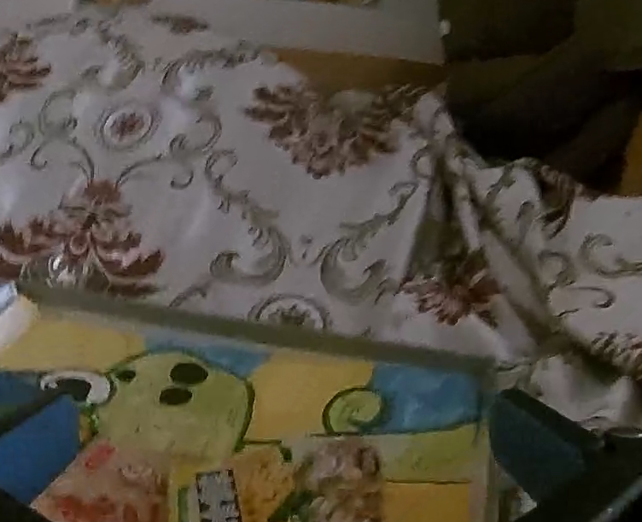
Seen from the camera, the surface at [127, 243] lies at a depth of 54cm.
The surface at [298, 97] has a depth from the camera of 69cm.
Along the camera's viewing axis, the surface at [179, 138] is 63cm out.
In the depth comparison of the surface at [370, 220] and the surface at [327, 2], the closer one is the surface at [370, 220].
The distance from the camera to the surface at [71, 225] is 54cm.
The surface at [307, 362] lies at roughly 40cm from the camera.
